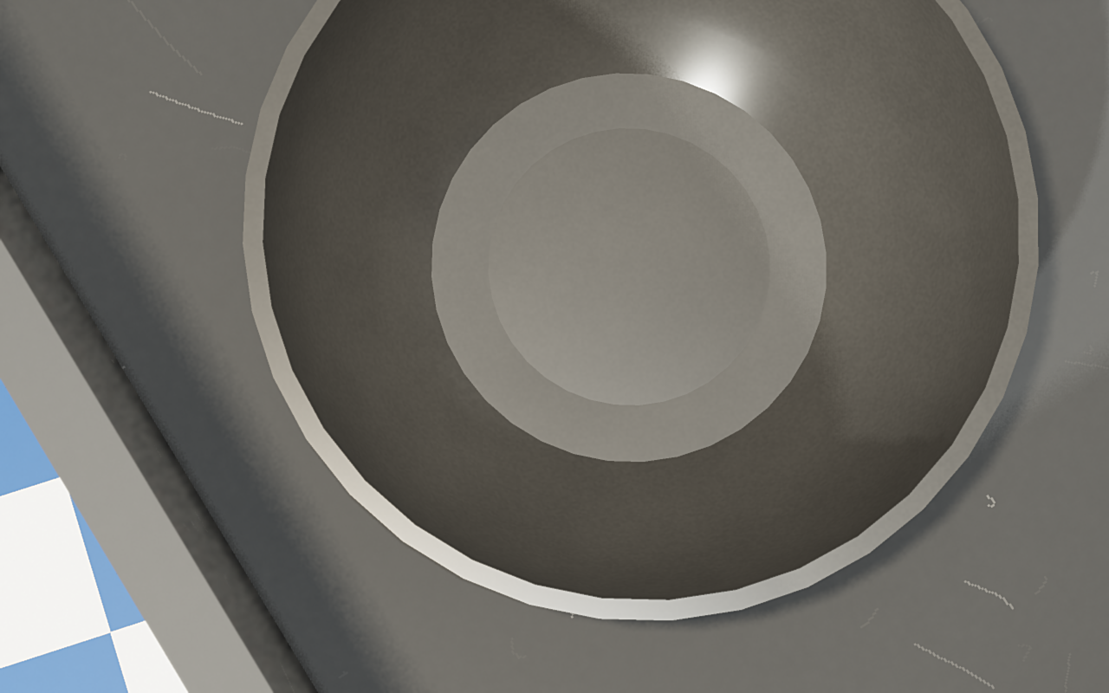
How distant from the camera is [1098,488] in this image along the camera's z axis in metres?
0.433

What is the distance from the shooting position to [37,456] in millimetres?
432

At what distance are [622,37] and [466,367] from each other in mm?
61

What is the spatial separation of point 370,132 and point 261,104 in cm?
2.6

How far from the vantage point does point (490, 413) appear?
0.427m

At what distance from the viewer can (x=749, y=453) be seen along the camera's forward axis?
0.425 metres

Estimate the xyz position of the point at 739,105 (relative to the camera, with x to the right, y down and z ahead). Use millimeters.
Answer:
(31, -40, 437)

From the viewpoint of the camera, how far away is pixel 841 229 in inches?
17.00

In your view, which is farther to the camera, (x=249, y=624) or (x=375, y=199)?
(x=375, y=199)

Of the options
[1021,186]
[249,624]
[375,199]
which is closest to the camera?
[249,624]

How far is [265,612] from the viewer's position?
1.347ft

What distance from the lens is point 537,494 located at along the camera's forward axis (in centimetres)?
41.9

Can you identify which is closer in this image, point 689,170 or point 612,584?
point 612,584

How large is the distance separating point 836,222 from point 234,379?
103 millimetres

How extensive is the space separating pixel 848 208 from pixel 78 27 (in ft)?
0.436

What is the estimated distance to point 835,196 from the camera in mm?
432

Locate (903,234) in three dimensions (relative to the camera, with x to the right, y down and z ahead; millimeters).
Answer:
(57, -18, 425)

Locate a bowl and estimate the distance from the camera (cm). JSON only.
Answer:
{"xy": [641, 281], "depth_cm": 43.2}
